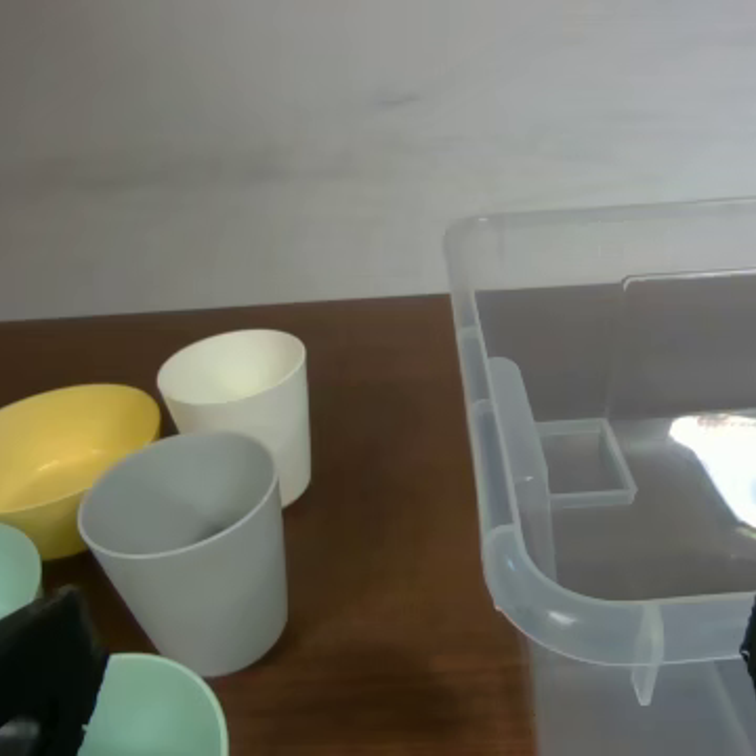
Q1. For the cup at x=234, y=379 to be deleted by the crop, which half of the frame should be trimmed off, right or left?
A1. Left.

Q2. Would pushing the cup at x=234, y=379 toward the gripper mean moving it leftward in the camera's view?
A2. No.

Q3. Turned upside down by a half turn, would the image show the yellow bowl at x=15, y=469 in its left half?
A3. No.

